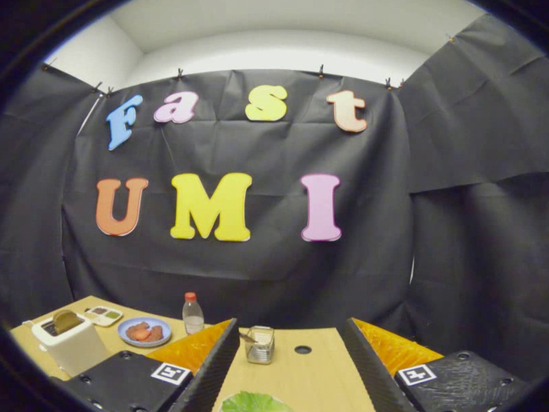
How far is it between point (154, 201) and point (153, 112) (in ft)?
1.896

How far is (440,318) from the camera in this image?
52.4cm

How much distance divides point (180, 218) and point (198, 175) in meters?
0.228

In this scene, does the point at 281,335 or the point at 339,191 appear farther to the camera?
the point at 339,191

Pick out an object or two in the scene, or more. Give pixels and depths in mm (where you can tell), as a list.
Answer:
- small glass holder (259, 345)
- white toaster (72, 345)
- wooden table (319, 389)
- green lettuce leaf (257, 408)
- blue plate (144, 332): 524 mm
- red cap (191, 296): 530 mm

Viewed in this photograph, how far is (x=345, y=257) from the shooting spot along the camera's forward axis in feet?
2.851

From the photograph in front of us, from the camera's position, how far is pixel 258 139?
930 millimetres

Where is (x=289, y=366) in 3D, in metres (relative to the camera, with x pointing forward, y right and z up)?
(0.443, 0.026, -0.507)

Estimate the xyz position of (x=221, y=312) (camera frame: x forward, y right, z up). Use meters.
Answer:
(0.831, -0.246, -0.525)

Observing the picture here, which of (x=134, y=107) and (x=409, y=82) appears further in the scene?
(x=134, y=107)

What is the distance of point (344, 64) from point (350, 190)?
3.029ft

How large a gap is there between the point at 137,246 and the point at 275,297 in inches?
27.37

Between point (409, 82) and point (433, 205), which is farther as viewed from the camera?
point (409, 82)

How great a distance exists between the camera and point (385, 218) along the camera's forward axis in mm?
836

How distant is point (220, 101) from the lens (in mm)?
950

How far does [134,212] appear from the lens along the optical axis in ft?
2.917

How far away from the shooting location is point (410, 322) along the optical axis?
2.228 feet

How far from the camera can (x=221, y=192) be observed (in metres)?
0.908
